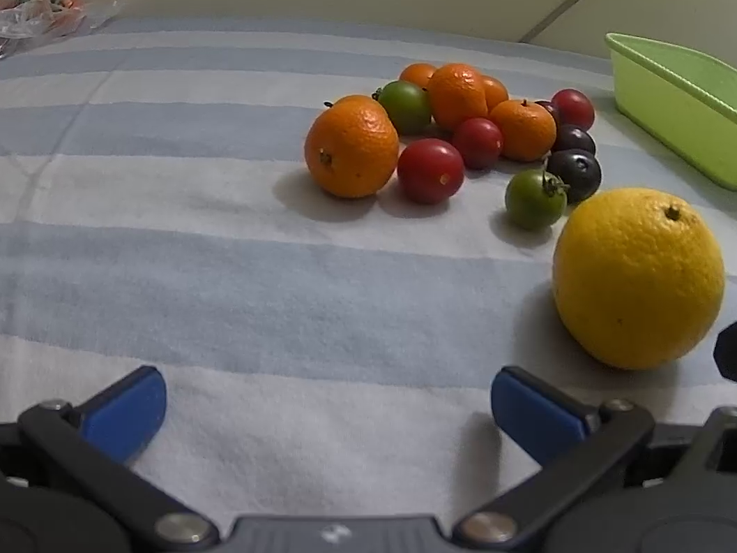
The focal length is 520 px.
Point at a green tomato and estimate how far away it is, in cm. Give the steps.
Location: (533, 195)
Endpoints: (535, 169), (535, 230)
Size in pixels = 230 - 169 = 61 px
Real size ≈ 2.6 cm
Distance = focal length × real size / size in pixels = 520 × 2.6 / 61 = 22.2 cm
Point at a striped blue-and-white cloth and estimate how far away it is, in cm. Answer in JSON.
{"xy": [100, 204], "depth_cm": 21.4}
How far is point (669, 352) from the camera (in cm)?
14.5
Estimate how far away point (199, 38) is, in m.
0.407
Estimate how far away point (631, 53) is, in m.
0.302
